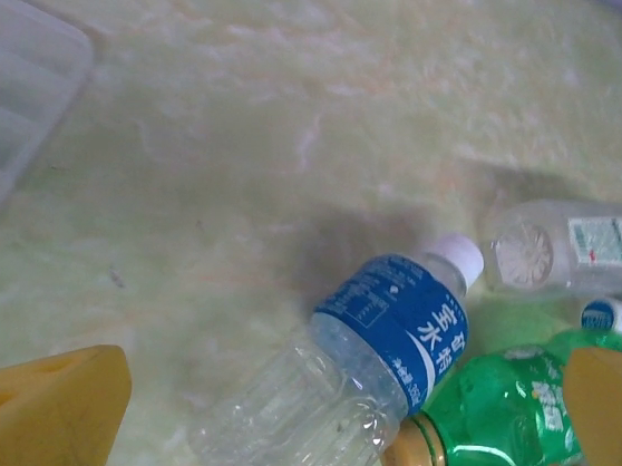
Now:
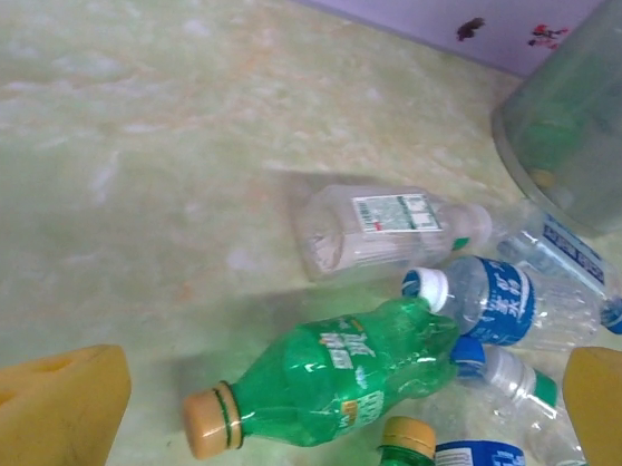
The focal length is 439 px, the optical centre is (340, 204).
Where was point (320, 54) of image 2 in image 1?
[521, 20]
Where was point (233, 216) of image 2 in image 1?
[421, 203]
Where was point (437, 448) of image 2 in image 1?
out of view
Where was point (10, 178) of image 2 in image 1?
[226, 132]
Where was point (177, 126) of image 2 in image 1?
[376, 92]
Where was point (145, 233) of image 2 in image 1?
[340, 209]
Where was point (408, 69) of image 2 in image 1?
[610, 49]
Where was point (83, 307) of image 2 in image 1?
[282, 279]
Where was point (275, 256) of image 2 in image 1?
hidden
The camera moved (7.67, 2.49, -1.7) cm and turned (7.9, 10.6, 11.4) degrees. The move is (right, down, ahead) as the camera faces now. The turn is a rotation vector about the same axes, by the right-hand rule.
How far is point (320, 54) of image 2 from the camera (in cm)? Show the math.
Match in image 1: (521, 20)
Lens distortion: small
Corrected for the turn = (521, 20) rotated by (-7.9, -10.6, -11.4) degrees = (396, 73)
Disparity in x = 396 - 320 = 76 px
Pixels from centre = 396 - 340 = 56 px
Depth = (focal length * move right - pixels from centre * move ahead) / disparity = (439 * 7.67 - 56 * (-1.7)) / 76 = (3367.13 - (-95.2)) / 76 = 3462.33 / 76 = 45.6 cm
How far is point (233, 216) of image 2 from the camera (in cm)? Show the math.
Match in image 1: (421, 203)
Lens distortion: small
Corrected for the turn = (421, 203) rotated by (-7.9, -10.6, -11.4) degrees = (344, 255)
Disparity in x = 344 - 233 = 111 px
Pixels from centre = 344 - 340 = 4 px
Depth = (focal length * move right - pixels from centre * move ahead) / disparity = (439 * 7.67 - 4 * (-1.7)) / 111 = (3367.13 - (-6.8)) / 111 = 3373.93 / 111 = 30.4 cm
